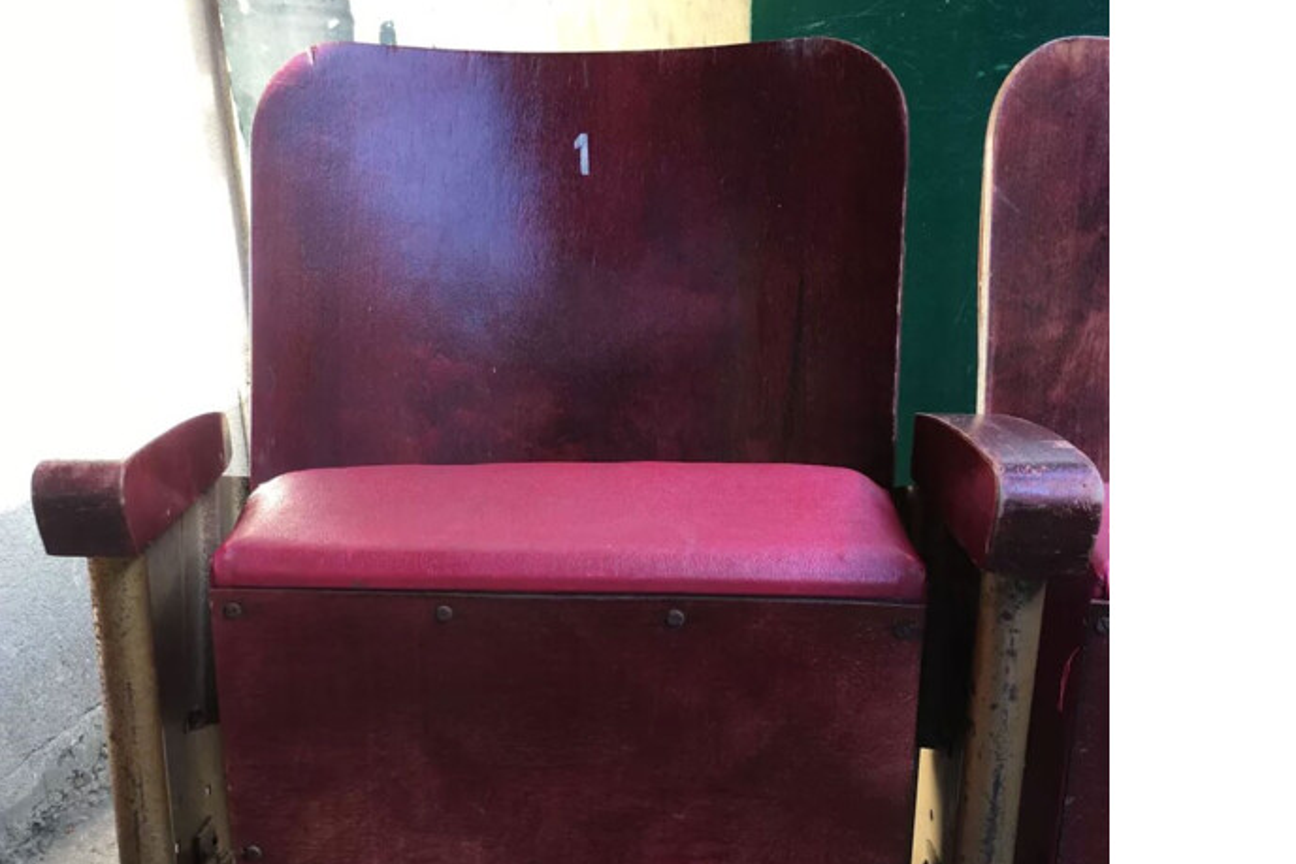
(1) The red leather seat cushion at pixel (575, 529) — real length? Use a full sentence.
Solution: Measured end to end, the red leather seat cushion at pixel (575, 529) is approximately 42cm.
